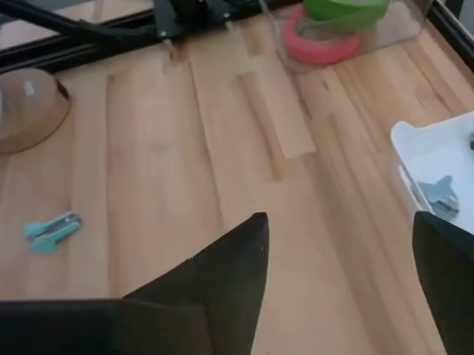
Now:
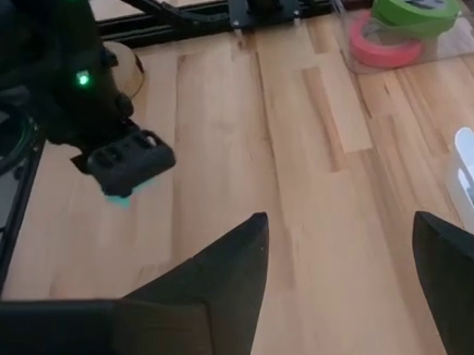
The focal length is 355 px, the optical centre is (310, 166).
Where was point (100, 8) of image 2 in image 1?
[13, 32]
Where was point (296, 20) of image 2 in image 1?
[229, 23]
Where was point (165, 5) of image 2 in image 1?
[82, 24]
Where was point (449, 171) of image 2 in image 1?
[393, 167]
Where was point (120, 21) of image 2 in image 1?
[36, 45]
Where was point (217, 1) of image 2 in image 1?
[141, 12]
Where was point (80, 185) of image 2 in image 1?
[3, 231]
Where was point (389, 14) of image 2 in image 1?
[319, 8]
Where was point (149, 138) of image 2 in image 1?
moved
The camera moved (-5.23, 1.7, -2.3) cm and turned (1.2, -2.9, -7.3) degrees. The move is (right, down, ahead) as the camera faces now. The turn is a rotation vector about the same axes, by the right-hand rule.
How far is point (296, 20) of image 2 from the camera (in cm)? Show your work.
In image 1: (229, 23)
Lens distortion: small
Corrected for the turn = (229, 23) rotated by (-1.2, 2.9, 7.3) degrees = (266, 25)
Disparity in x = 266 - 296 = -30 px
Pixels from centre = 266 - 310 = -44 px
Depth = (focal length × move right - pixels from centre × move ahead) / disparity = (355 × (-5.23) - (-44) × (-2.3)) / (-30) = (-1856.65 - 101.2) / (-30) = -1957.85 / (-30) = 65.3 cm
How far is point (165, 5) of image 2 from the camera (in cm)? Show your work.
In image 1: (82, 24)
Lens distortion: small
Corrected for the turn = (82, 24) rotated by (-1.2, 2.9, 7.3) degrees = (127, 11)
Disparity in x = 127 - 165 = -38 px
Pixels from centre = 127 - 310 = -183 px
Depth = (focal length × move right - pixels from centre × move ahead) / disparity = (355 × (-5.23) - (-183) × (-2.3)) / (-38) = (-1856.65 - 420.9) / (-38) = -2277.55 / (-38) = 59.9 cm
